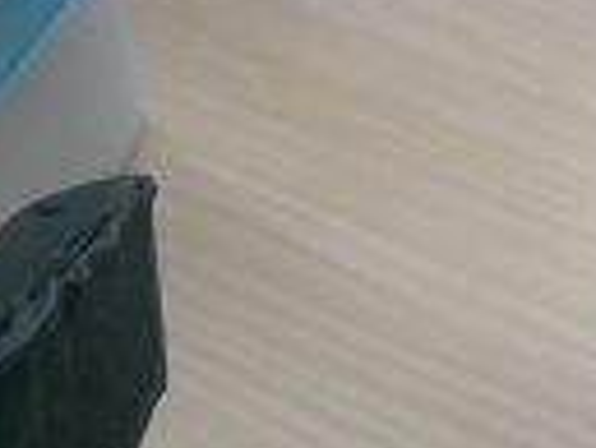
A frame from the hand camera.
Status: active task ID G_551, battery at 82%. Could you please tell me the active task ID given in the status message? The active task ID is G_551.
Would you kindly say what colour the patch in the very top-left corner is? Blue
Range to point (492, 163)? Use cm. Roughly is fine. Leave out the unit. 36
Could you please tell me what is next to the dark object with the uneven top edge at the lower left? A pale grey or white object is next to it, in the upper left.
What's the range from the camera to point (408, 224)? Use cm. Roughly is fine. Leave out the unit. 34
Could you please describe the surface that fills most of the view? It is a light beige surface with a wood-grain look.
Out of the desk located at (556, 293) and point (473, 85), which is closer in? desk located at (556, 293)
